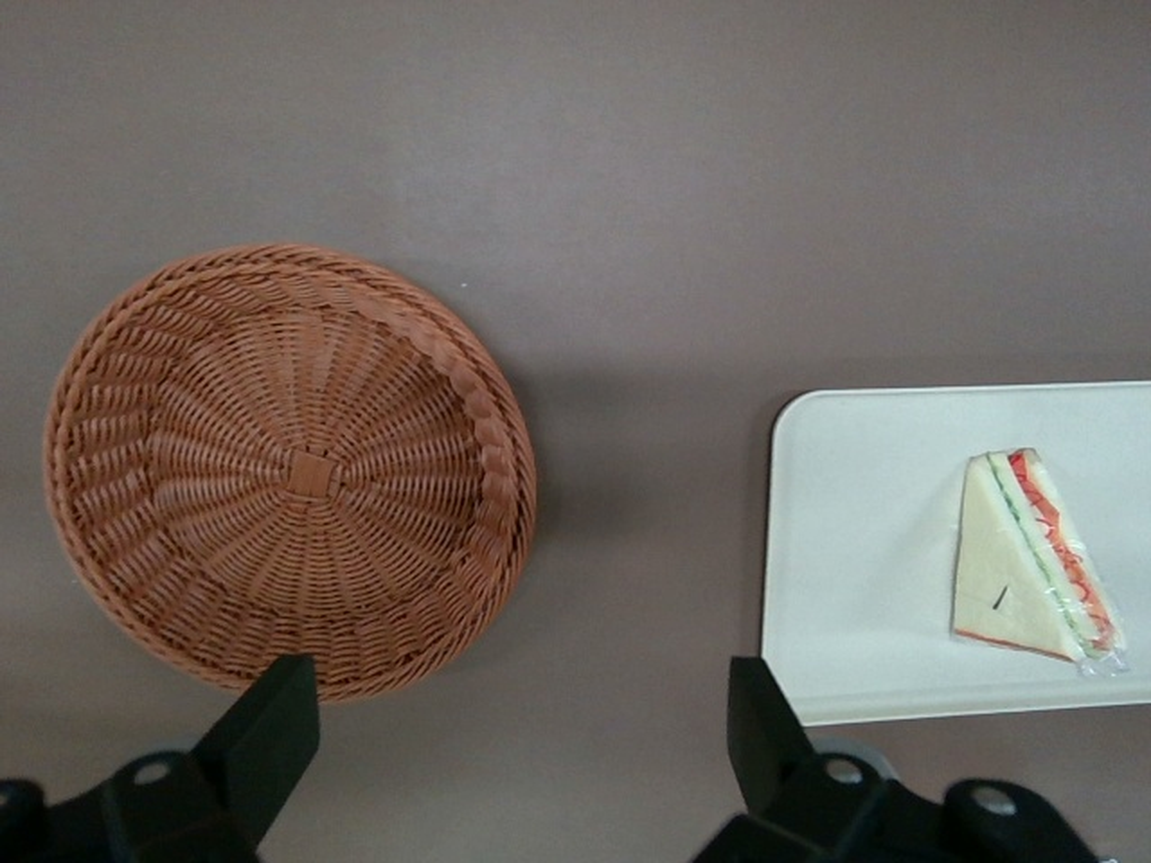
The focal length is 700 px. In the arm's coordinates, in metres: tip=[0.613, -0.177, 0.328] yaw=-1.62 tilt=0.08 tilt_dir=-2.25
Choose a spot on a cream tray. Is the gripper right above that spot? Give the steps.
Cream tray: pixel (864, 540)
Spot straight below the gripper: (530, 436)
Error right in the picture ≈ 0.243 m
Error up in the picture ≈ -0.097 m
Picture right, in the arm's axes = (cos(yaw), sin(yaw)) = (cos(-1.62), sin(-1.62)) = (-0.049, -0.999)
Picture up, in the arm's axes = (-sin(yaw), cos(yaw)) = (0.999, -0.049)
Move = error right · picture right + error up · picture up = 0.243 · (-0.049, -0.999) + (-0.097) · (0.999, -0.049) = (-0.109, -0.238) m
Goal = tip + move = (0.613, -0.177) + (-0.109, -0.238) = (0.504, -0.415) m
Length of the move = √((-0.109)² + (-0.238)²) = 0.262 m
Lined up (within 0.02 m)? 0.262 ≥ 0.02, so no
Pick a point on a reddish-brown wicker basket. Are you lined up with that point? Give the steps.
Reddish-brown wicker basket: pixel (288, 468)
Spot straight below the gripper: (530, 436)
Error right in the picture ≈ -0.162 m
Error up in the picture ≈ -0.027 m
Picture right, in the arm's axes = (cos(yaw), sin(yaw)) = (cos(-1.62), sin(-1.62)) = (-0.049, -0.999)
Picture up, in the arm's axes = (-sin(yaw), cos(yaw)) = (0.999, -0.049)
Move = error right · picture right + error up · picture up = -0.162 · (-0.049, -0.999) + (-0.027) · (0.999, -0.049) = (-0.019, 0.163) m
Goal = tip + move = (0.613, -0.177) + (-0.019, 0.163) = (0.594, -0.014) m
Length of the move = √((-0.019)² + 0.163²) = 0.164 m
Lined up (within 0.02 m)? 0.164 ≥ 0.02, so no
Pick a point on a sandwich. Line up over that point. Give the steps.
Sandwich: pixel (1029, 576)
Spot straight below the gripper: (530, 436)
Error right in the picture ≈ 0.323 m
Error up in the picture ≈ -0.099 m
Picture right, in the arm's axes = (cos(yaw), sin(yaw)) = (cos(-1.62), sin(-1.62)) = (-0.049, -0.999)
Picture up, in the arm's axes = (-sin(yaw), cos(yaw)) = (0.999, -0.049)
Move = error right · picture right + error up · picture up = 0.323 · (-0.049, -0.999) + (-0.099) · (0.999, -0.049) = (-0.115, -0.318) m
Goal = tip + move = (0.613, -0.177) + (-0.115, -0.318) = (0.498, -0.495) m
Length of the move = √((-0.115)² + (-0.318)²) = 0.338 m
Lined up already (within 0.02 m)? 0.338 ≥ 0.02, so no
